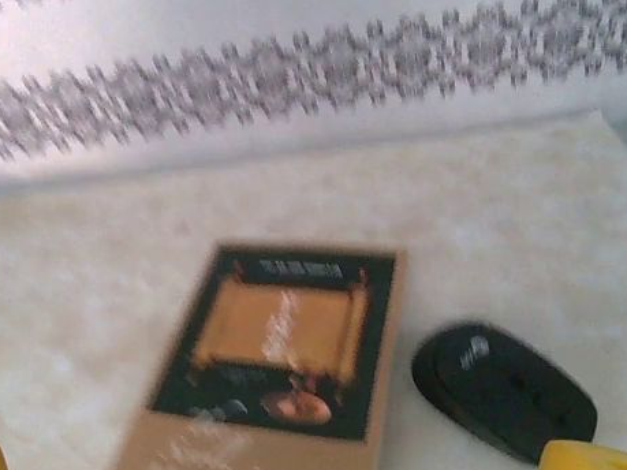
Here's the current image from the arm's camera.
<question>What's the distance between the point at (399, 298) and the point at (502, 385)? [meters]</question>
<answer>0.083</answer>
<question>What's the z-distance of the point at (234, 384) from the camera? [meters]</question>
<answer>0.317</answer>
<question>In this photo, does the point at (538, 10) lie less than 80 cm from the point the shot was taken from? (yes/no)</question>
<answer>Yes</answer>
